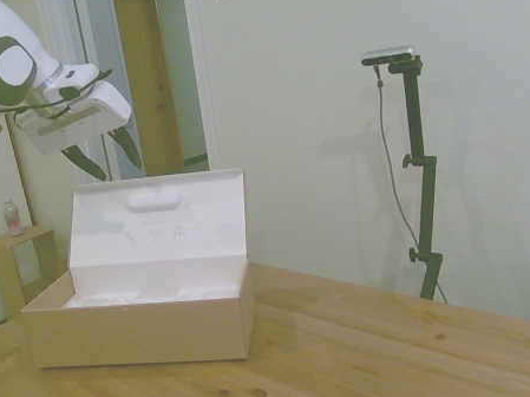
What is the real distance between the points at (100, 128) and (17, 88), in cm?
16.7
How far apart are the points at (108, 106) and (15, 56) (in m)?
0.151
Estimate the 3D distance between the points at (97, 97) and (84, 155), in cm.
16.2
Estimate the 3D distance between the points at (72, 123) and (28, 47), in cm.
13.9
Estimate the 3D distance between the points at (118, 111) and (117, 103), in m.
0.014
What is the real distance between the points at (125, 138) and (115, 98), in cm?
8.7
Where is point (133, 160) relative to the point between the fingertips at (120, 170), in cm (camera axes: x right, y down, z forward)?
3.4, -1.7, -3.9
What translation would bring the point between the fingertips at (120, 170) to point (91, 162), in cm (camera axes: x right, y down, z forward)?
-5.3, -1.5, -0.8
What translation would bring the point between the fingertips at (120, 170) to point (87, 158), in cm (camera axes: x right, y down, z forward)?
-5.8, -2.1, -1.4
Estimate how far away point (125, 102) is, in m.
0.777
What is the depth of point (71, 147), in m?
0.836
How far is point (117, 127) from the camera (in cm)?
79.7
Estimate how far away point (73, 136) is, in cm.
80.8
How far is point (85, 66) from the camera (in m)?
0.748
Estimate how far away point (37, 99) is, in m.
0.729
